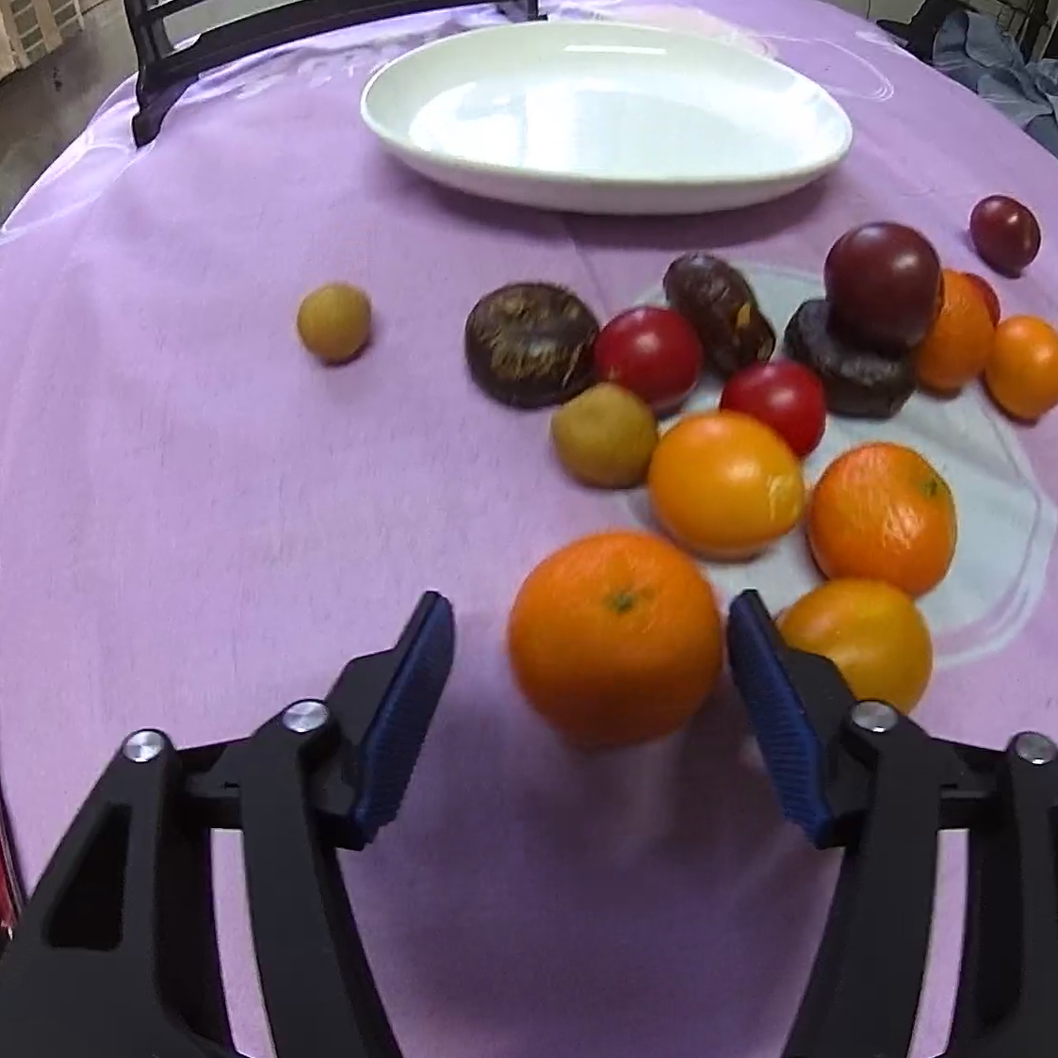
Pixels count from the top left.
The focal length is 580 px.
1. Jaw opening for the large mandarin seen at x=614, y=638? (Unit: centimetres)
4.2cm
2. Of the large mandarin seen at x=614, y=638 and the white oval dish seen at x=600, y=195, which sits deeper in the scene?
the white oval dish
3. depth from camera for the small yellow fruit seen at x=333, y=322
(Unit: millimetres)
168mm
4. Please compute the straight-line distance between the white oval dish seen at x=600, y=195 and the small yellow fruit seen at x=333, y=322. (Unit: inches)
4.0in
